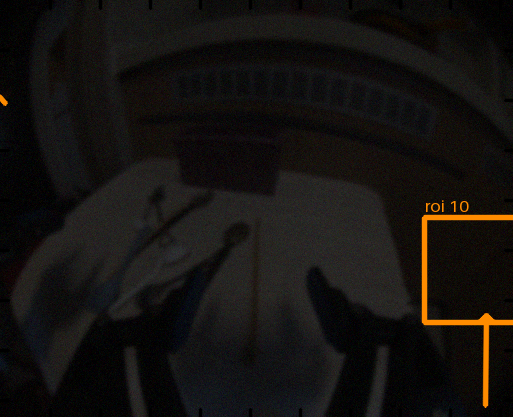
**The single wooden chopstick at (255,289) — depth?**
20.4 cm

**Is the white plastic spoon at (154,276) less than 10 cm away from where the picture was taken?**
no

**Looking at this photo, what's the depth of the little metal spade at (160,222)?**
28.2 cm

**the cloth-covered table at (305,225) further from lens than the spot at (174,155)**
no

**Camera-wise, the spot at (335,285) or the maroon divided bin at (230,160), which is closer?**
the spot at (335,285)

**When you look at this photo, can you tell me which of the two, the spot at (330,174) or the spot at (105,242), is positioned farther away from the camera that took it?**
the spot at (330,174)

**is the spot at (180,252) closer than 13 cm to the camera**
no

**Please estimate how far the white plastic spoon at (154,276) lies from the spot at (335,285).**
21.3 cm

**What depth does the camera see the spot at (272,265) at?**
22.9 cm

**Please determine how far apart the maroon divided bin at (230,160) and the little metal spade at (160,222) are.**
14.6 cm

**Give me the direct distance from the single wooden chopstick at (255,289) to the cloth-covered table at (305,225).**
12.6 cm

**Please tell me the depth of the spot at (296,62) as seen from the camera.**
27.6 cm

